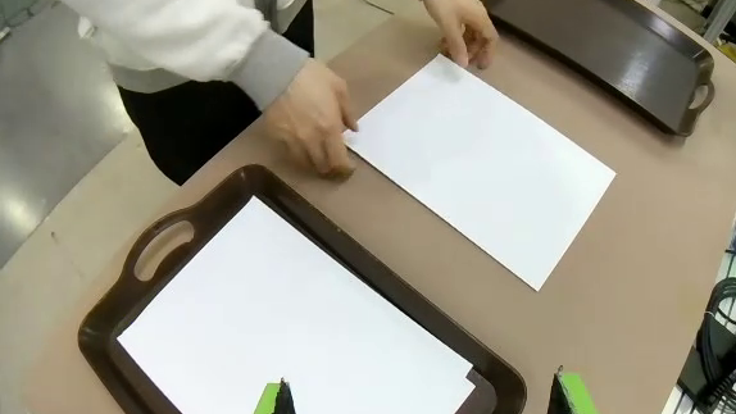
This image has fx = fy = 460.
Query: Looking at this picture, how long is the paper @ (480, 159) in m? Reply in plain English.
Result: It's about 0.291 meters long.
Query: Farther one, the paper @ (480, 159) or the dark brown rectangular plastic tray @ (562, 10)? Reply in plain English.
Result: I'd go with the dark brown rectangular plastic tray.
